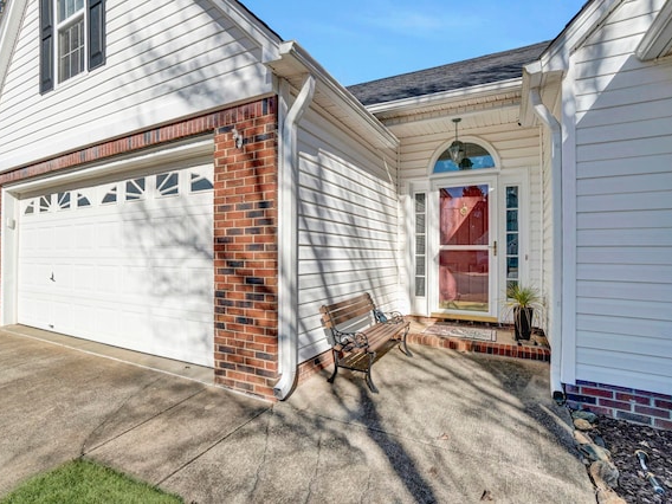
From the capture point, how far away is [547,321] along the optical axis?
182 inches

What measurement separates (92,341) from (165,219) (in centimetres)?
246

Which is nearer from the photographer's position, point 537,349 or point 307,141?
point 307,141

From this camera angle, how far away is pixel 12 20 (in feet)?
18.8

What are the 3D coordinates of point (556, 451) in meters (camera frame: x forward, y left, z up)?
(2.42, -1.49, -1.34)

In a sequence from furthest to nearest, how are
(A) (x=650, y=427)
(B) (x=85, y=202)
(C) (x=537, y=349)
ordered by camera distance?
(B) (x=85, y=202)
(C) (x=537, y=349)
(A) (x=650, y=427)

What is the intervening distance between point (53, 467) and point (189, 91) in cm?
340

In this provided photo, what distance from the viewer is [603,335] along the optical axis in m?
3.00

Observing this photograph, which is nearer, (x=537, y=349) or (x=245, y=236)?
(x=245, y=236)

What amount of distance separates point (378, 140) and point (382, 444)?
383 cm

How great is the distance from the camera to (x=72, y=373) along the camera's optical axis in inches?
154

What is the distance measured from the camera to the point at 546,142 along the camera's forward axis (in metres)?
4.44

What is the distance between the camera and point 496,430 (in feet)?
8.82

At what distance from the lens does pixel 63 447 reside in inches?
97.0

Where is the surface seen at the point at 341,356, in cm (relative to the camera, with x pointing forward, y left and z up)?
(400, -6, -118)

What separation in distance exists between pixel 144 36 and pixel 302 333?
12.6 feet

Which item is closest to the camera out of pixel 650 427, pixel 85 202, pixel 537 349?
pixel 650 427

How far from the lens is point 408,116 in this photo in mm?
5139

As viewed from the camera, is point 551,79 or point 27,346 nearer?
point 551,79

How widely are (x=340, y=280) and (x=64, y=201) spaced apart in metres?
4.70

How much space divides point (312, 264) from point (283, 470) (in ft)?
6.26

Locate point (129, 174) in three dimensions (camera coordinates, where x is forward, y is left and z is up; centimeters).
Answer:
(465, 273, 103)

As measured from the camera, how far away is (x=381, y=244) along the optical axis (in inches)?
212
